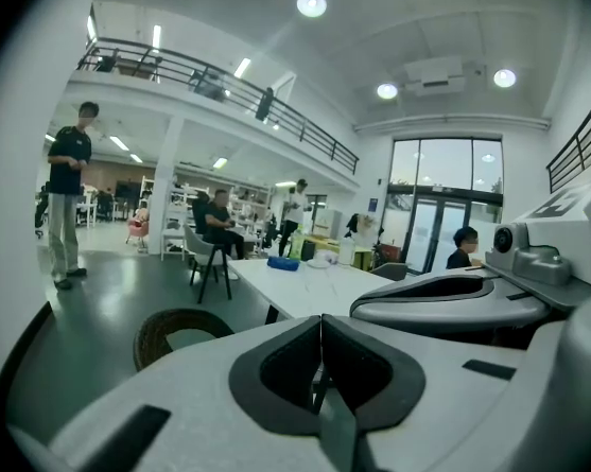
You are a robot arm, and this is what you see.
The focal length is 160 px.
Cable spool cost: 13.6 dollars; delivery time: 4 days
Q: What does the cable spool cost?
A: The cable spool costs 13.6 dollars.
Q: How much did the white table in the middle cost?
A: I can't tell the table's price from the photo.
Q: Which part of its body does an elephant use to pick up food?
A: An elephant uses its trunk to pick up food.
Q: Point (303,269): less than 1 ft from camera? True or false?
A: False
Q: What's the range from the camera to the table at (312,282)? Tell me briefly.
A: 2.2 ft from the camera.
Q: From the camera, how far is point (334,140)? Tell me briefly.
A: Approximately 14.6 ft.
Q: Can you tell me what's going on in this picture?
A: A wide-angle view from a gripper shows a bright, high-ceilinged workspace with a white table, chairs, a railed upper level and several people standing or sitting around.
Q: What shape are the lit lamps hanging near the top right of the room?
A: Round
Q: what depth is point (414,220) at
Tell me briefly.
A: 13.4 ft.
